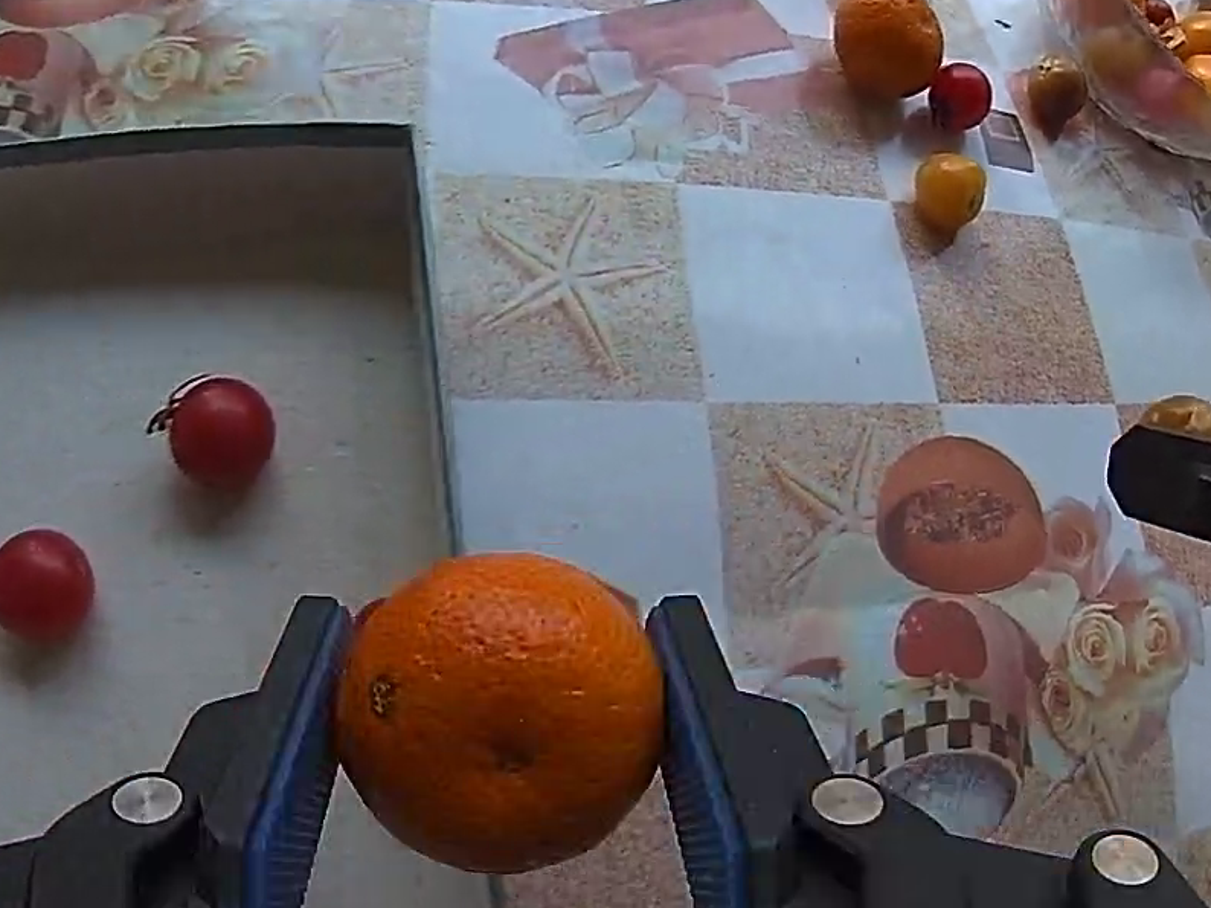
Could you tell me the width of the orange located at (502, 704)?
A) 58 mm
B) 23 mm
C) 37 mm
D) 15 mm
C
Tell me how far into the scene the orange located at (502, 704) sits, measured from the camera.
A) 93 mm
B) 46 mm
A
